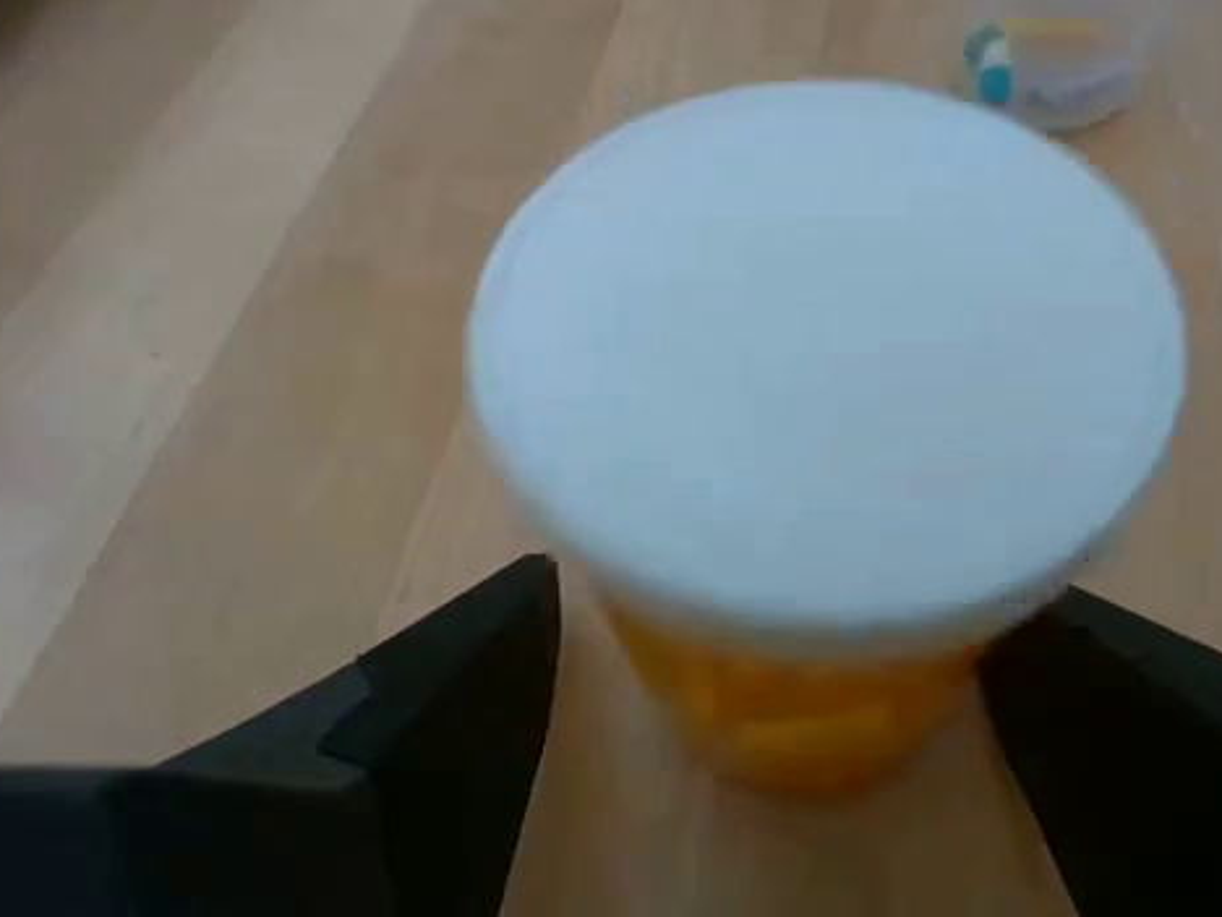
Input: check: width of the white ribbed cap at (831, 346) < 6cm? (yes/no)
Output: yes
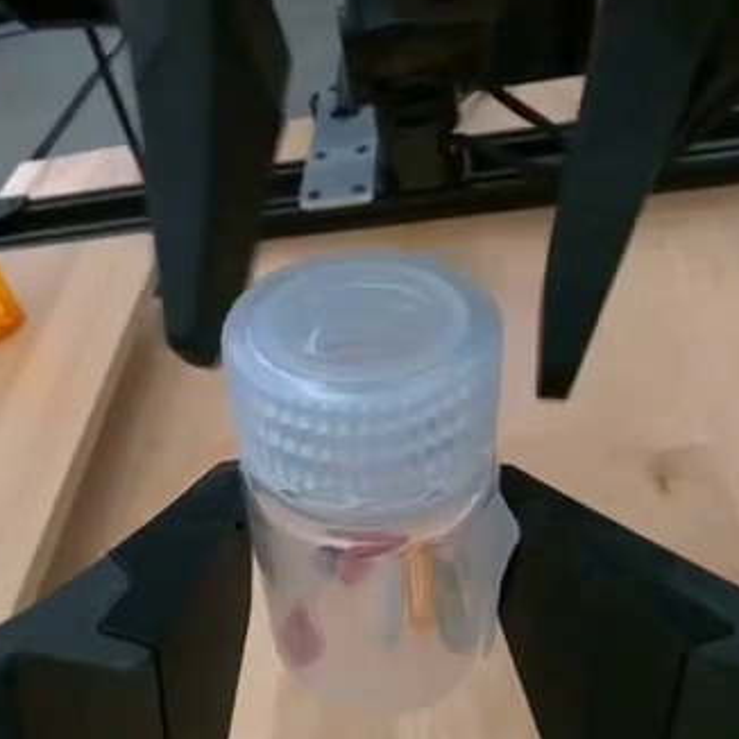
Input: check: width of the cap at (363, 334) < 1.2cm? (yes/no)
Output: no
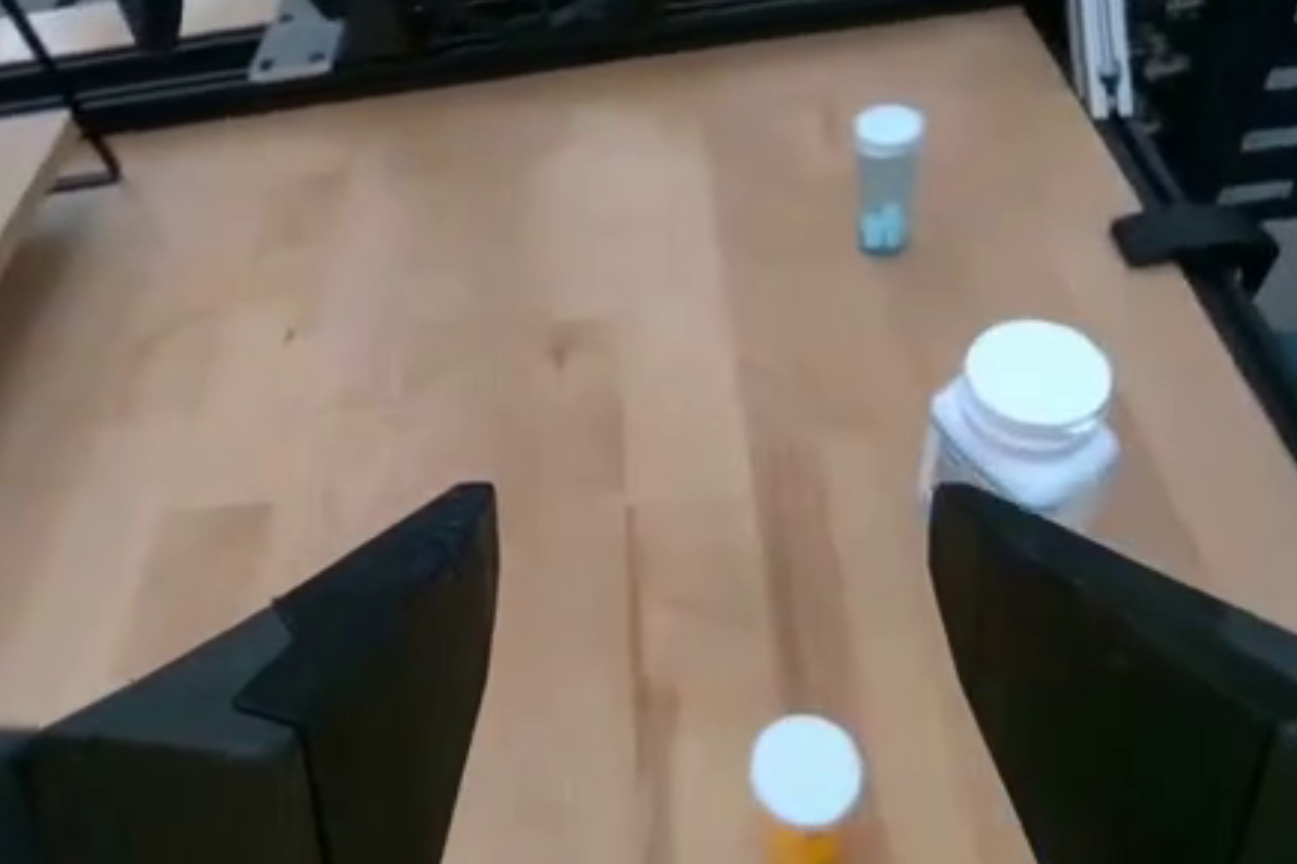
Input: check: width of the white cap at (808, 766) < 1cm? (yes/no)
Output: no
